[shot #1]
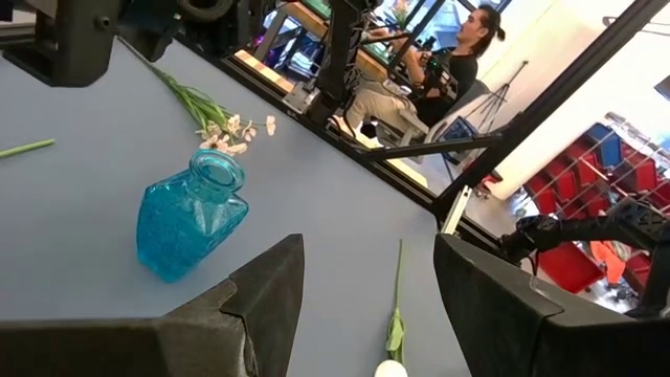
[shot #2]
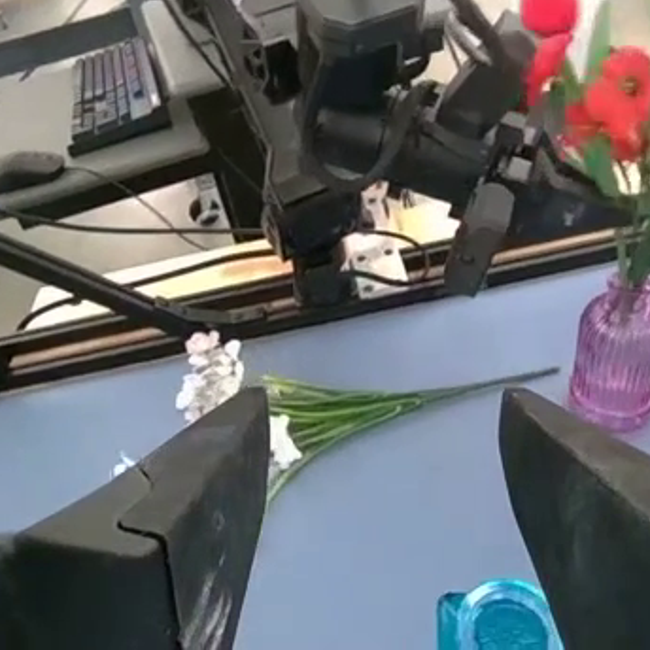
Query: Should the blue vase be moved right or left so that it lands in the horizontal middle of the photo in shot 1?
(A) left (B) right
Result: (B)
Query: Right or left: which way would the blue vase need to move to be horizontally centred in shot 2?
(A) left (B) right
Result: (A)
